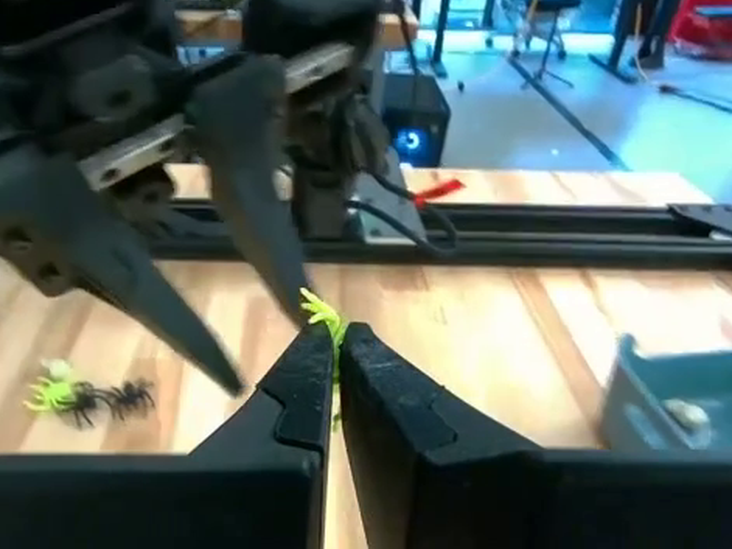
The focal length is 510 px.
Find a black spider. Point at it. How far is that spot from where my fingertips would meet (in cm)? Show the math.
Where the fingertips would meet: pixel (344, 349), depth ~ 10.9 cm
Black spider: pixel (131, 398), depth ~ 31.2 cm
Forward = object depth - fingertip depth = 31.2 - 10.9 = 20.3 cm
Right of the fingertips ~ -11.2 cm
Down from the fingertips ~ 6.5 cm
Distance = sqrt(forward**2 + right**2 + down**2) = sqrt(20.3**2 + (-11.2)**2 + 6.5**2) = 24.1 cm
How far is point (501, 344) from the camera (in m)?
0.349
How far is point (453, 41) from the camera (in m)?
3.792
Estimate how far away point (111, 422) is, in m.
0.298
